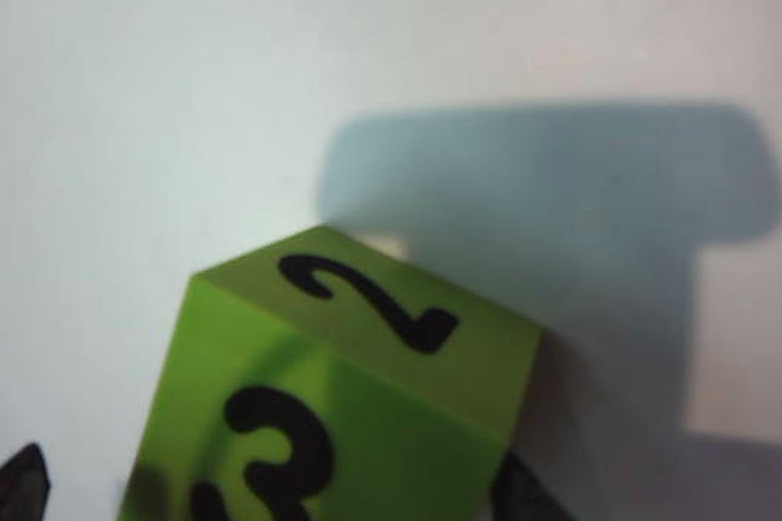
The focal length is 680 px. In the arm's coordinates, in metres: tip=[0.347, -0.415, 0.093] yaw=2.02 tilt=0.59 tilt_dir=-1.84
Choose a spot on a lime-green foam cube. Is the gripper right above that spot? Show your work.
Lime-green foam cube: at (327, 416)
Where the gripper would land: (265, 472)
Gap right in the picture ≈ 0.009 m
Gap up in the picture ≈ 0.010 m
Picture right, in the arm's axes = (cos(yaw), sin(yaw)) = (cos(2.02), sin(2.02)) = (-0.434, 0.901)
Picture up, in the arm's axes = (-sin(yaw), cos(yaw)) = (-0.901, -0.434)
Move = gap right × picture right + gap up × picture up = 0.009 × (-0.434, 0.901) + 0.010 × (-0.901, -0.434) = (-0.013, 0.004) m
Target = tip + move = (0.347, -0.415) + (-0.013, 0.004) = (0.334, -0.411) m
Distance to move = √((-0.013)² + 0.004²) = 0.014 m
Lined up (within 0.02 m)? 0.014 < 0.02, so yes
